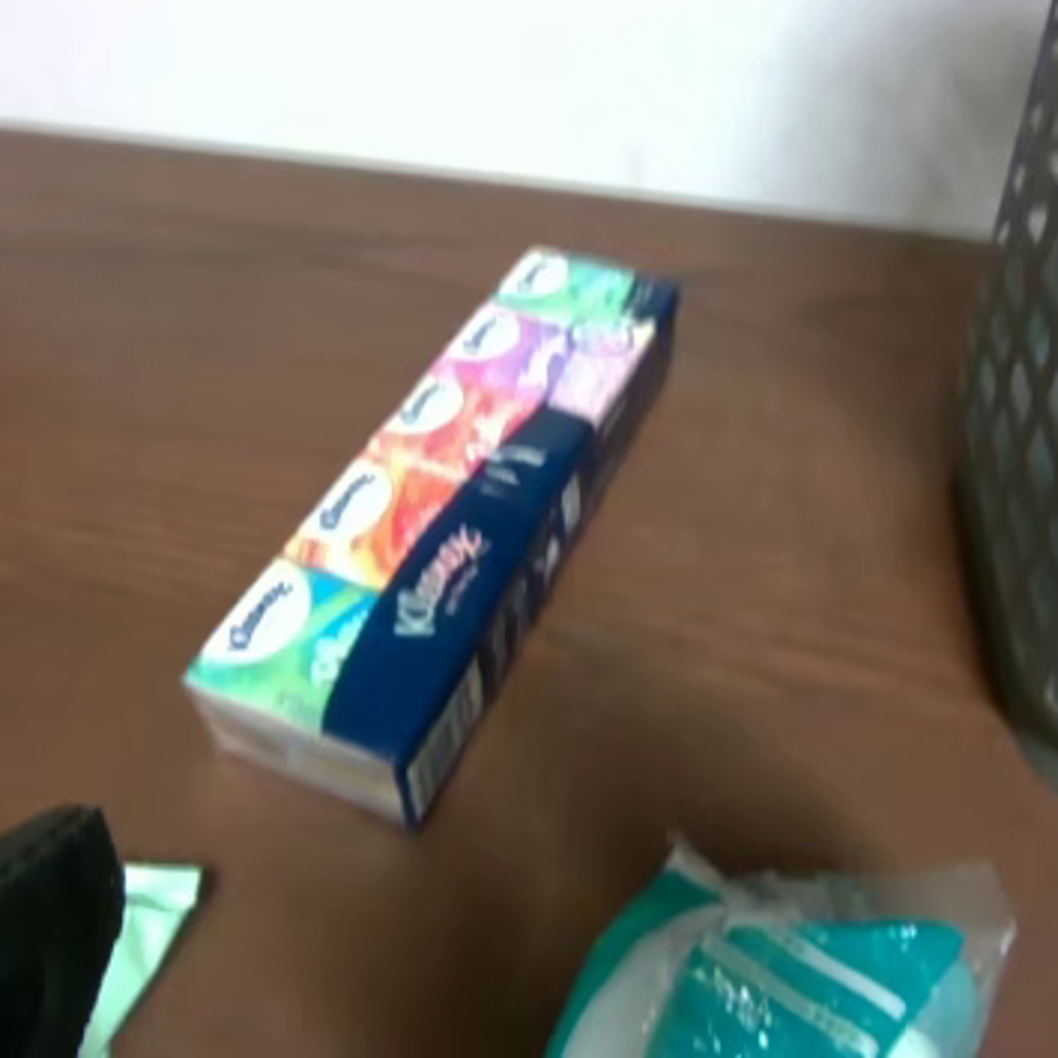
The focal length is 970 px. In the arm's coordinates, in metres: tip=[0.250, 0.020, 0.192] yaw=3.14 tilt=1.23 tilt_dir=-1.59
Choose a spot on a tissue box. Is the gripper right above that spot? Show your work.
Tissue box: pixel (354, 659)
Going straight down, the gripper lands: below the picture
Gap right in the picture ≈ -0.059 m
Gap up in the picture ≈ 0.132 m
Picture right, in the arm's axes = (cos(yaw), sin(yaw)) = (cos(3.14), sin(3.14)) = (-1.000, 0.002)
Picture up, in the arm's axes = (-sin(yaw), cos(yaw)) = (-0.002, -1.000)
Move = gap right · picture right + gap up · picture up = -0.059 · (-1.000, 0.002) + 0.132 · (-0.002, -1.000) = (0.059, -0.132) m
Target = tip + move = (0.250, 0.020) + (0.059, -0.132) = (0.309, -0.112) m
Distance to move = √(0.059² + (-0.132)²) = 0.145 m
Lined up (within 0.02 m)? 0.145 ≥ 0.02, so no
